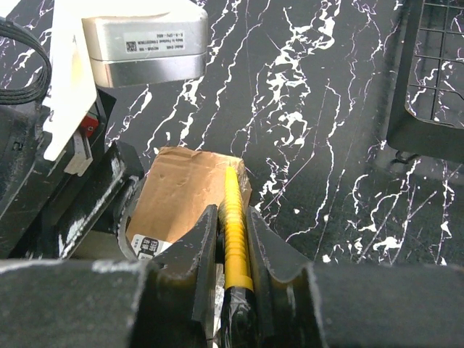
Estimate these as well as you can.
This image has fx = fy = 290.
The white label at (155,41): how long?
2.1 cm
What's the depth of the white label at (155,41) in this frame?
10.1 cm
